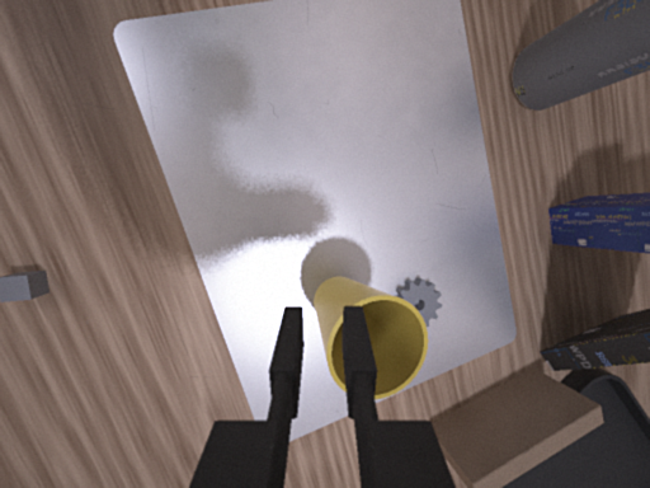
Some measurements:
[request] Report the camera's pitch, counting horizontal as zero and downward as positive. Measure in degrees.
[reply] 76
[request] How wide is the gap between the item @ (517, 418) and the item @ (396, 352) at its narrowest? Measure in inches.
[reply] 5.9
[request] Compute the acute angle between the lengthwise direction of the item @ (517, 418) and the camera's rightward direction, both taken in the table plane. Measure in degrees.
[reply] 20
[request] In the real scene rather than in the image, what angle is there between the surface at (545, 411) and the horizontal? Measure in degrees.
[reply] 90
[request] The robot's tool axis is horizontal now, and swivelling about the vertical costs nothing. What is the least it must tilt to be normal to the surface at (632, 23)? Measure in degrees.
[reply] 0
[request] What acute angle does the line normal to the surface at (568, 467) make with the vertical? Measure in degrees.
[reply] 0
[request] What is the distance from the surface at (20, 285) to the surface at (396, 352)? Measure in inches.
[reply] 10.7
